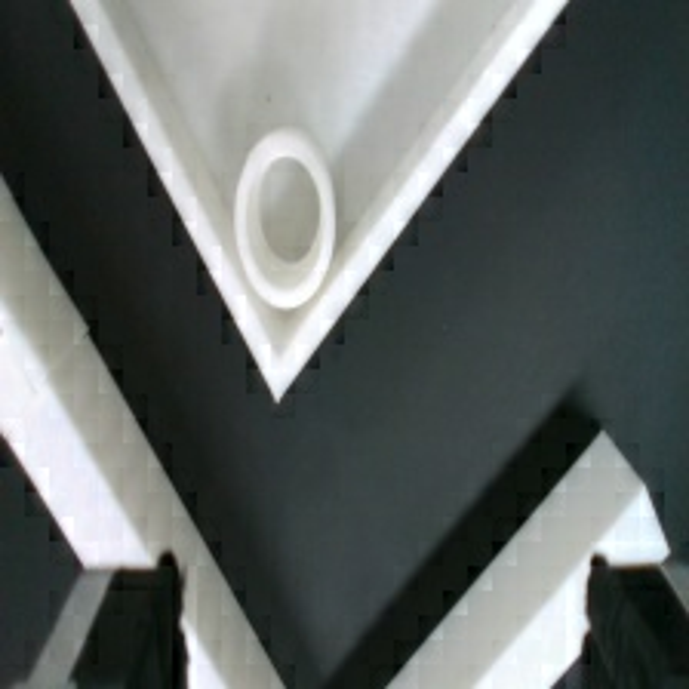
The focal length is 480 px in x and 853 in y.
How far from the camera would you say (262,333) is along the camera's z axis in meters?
0.193

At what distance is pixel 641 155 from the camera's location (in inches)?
7.82

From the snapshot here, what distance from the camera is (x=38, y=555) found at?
0.695ft

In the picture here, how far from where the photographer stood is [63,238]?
7.59 inches

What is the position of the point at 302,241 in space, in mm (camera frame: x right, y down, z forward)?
(-19, -23, 199)

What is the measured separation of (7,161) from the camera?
187mm

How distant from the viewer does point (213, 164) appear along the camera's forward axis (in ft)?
0.624

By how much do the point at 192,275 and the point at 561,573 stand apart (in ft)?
0.553

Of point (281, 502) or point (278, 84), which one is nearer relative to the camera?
point (278, 84)

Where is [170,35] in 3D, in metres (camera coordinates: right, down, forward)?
(-0.067, -0.064, 0.183)

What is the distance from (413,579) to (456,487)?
3.2 centimetres

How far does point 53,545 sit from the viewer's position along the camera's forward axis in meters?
0.212

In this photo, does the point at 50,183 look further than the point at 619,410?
No

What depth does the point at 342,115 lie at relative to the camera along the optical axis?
0.624 feet

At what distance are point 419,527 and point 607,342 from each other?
93 mm

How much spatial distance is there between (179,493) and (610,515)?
182 millimetres

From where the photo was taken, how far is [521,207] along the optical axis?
0.656ft

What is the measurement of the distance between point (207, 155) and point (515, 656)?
0.563 ft

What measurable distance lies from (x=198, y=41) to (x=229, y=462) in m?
0.098

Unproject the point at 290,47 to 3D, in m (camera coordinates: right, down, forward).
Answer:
(-0.022, -0.062, 0.185)

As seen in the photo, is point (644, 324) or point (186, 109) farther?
point (644, 324)
